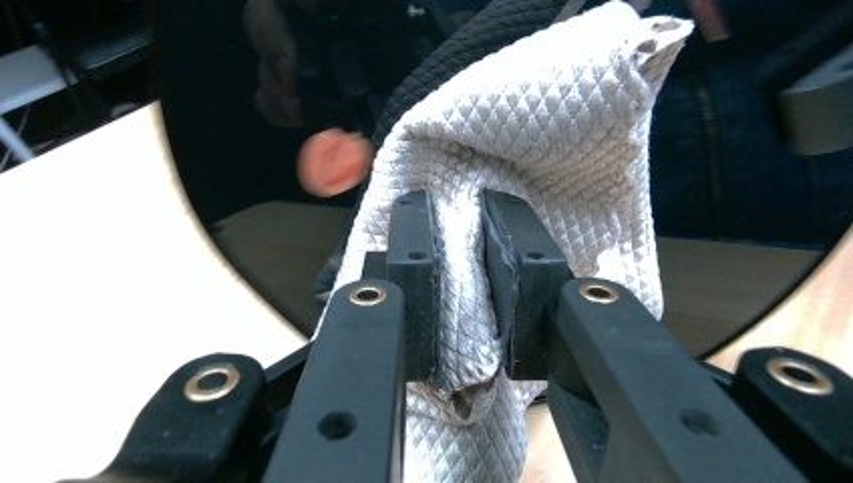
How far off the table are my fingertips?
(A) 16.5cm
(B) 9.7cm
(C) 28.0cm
(B) 9.7cm
